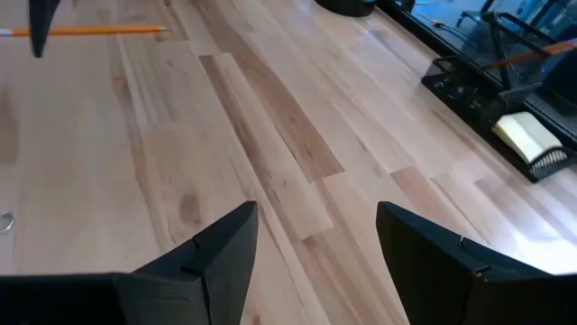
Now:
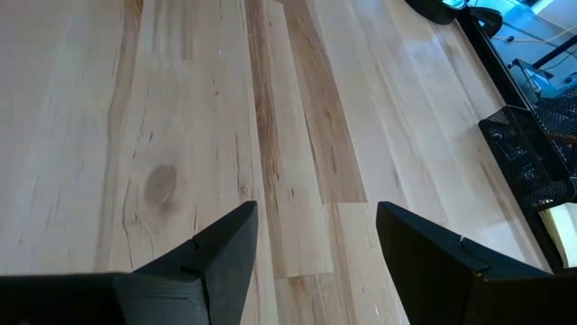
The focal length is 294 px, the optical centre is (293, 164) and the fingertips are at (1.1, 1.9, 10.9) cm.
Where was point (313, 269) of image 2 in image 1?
[318, 229]
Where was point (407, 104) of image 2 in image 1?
[354, 88]
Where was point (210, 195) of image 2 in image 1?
[224, 203]
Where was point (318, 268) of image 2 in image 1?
[322, 227]
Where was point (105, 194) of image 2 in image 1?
[155, 226]
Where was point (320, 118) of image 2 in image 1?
[288, 125]
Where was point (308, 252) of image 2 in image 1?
[311, 218]
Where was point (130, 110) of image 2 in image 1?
[149, 169]
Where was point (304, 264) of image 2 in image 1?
[310, 227]
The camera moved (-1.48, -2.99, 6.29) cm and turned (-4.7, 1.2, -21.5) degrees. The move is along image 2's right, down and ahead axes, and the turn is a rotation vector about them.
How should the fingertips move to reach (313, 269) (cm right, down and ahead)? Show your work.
Match in image 1: (318, 229)
Lens distortion: small
With the camera's turn undone = (318, 229) rotated by (4.7, -1.2, 21.5) degrees = (291, 208)
Shift in y = 208 − 269 = -61 px
Pixels from centre = 208 − 164 = 44 px
Depth = (focal length × move down − pixels from centre × move ahead) / shift = (294 × (-2.99) − 44 × 6.29) / (-61) = (-879.06 − 276.76) / (-61) = -1155.82 / (-61) = 18.9 cm
Right of the camera = (x − centre x) × depth / focal length = (313 − 293) × 18.9 / 294 = 1.3 cm
Down from the camera = (y − centre y) × depth / focal length = (269 − 164) × 18.9 / 294 = 6.7 cm
From the fingertips = (right, down, depth) − fingertips = (1.3, 6.7, 18.9) − (1.1, 1.9, 10.9) = (0.2, 4.8, 8.0) cm
Between the fingers? no
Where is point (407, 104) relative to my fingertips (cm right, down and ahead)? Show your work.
Match in image 1: (354, 88)
Lens distortion: small
With the camera's turn undone = (354, 88) rotated by (4.7, -1.2, 21.5) degrees = (377, 90)
Shift in x = 377 − 407 = -30 px
Pixels from centre = 377 − 293 = 84 px
Depth = (focal length × move right − pixels from centre × move ahead) / shift = (294 × (-1.48) − 84 × 6.29) / (-30) = (-435.12 − 528.36) / (-30) = -963.48 / (-30) = 32.1 cm
Right of the camera = (x − centre x) × depth / focal length = (407 − 293) × 32.1 / 294 = 12.4 cm
Down from the camera = (y − centre y) × depth / focal length = (104 − 164) × 32.1 / 294 = -6.6 cm
From the fingertips = (right, down, depth) − fingertips = (12.4, -6.6, 32.1) − (1.1, 1.9, 10.9) = (11.3, -8.5, 21.2) cm
Between the fingers? no
